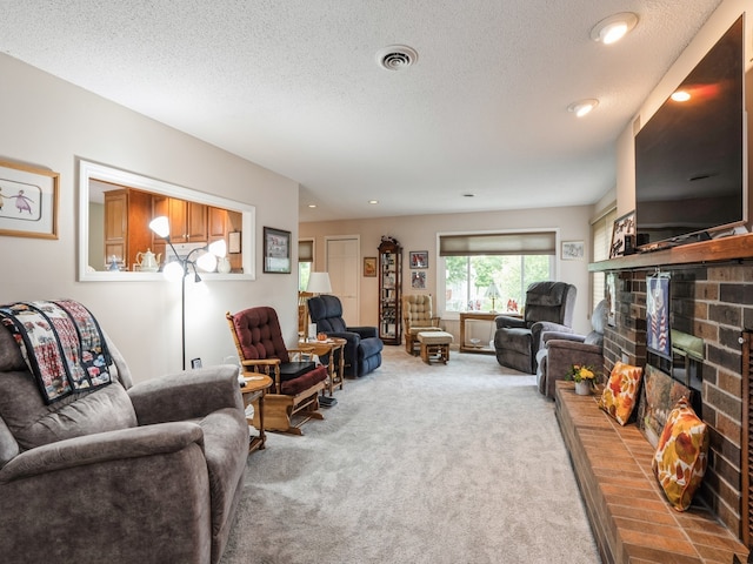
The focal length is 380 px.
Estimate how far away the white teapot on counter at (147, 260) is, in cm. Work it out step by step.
Edge pixels: (133, 264), (161, 264)
True span ≈ 21.9 cm
Span in the image = 161 − 133 = 28 px
Distance from the camera = focal length × true span ÷ span in the image = 380 × 21.9 ÷ 28 = 297.2 cm
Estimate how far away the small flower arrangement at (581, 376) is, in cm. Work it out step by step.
Edge pixels: (570, 372), (596, 377)
True span ≈ 20.3 cm
Span in the image = √((596 − 570)² + (377 − 372)²) = 26 px
Distance from the camera = focal length × true span ÷ span in the image = 380 × 20.3 ÷ 26 = 296.7 cm
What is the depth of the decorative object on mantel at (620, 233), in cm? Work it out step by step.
Edge pixels: (633, 210), (610, 258)
True span ≈ 42.4 cm
Span in the image = √((633 − 610)² + (258 − 210)²) = 53 px
Distance from the camera = focal length × true span ÷ span in the image = 380 × 42.4 ÷ 53 = 304.0 cm
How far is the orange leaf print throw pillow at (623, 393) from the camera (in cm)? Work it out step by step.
Edge pixels: (639, 366), (619, 424)
True span ≈ 37.7 cm
Span in the image = √((639 − 619)² + (424 − 366)²) = 61 px
Distance from the camera = focal length × true span ÷ span in the image = 380 × 37.7 ÷ 61 = 234.9 cm
